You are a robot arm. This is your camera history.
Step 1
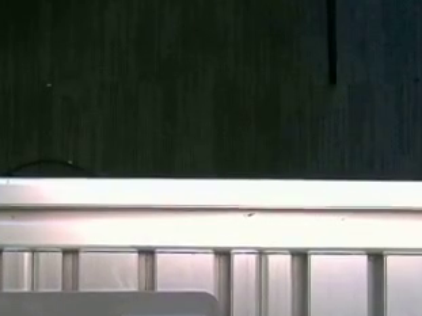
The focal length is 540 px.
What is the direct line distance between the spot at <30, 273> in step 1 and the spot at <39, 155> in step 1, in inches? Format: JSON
{"value_in": 34.8}
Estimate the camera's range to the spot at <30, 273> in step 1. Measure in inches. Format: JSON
{"value_in": 10.4}
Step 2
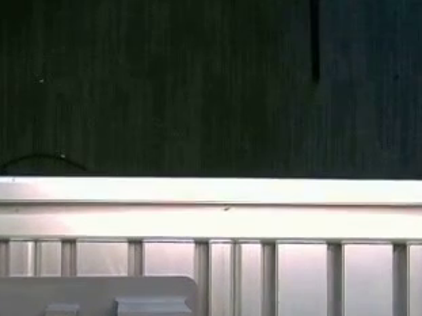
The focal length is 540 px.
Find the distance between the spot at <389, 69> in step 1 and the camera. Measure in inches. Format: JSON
{"value_in": 48.5}
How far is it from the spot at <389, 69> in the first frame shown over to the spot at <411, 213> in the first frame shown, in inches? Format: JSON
{"value_in": 39.2}
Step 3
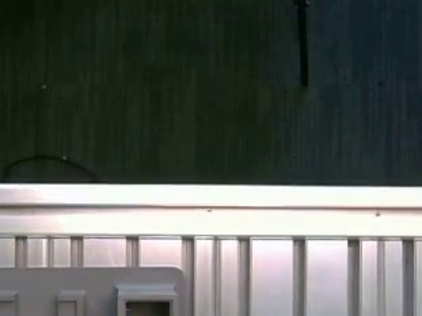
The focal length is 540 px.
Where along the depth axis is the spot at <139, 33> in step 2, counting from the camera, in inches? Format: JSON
{"value_in": 47.6}
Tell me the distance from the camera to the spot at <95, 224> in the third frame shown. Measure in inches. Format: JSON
{"value_in": 14.7}
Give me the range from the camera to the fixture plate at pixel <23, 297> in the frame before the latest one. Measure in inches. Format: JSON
{"value_in": 11.5}
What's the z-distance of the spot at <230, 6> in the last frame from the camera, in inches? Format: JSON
{"value_in": 51.8}
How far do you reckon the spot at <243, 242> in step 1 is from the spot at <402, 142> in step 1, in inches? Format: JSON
{"value_in": 39.5}
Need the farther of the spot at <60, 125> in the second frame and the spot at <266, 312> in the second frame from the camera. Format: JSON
{"value": "spot at <60, 125> in the second frame"}
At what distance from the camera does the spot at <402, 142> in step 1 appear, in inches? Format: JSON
{"value_in": 47.5}
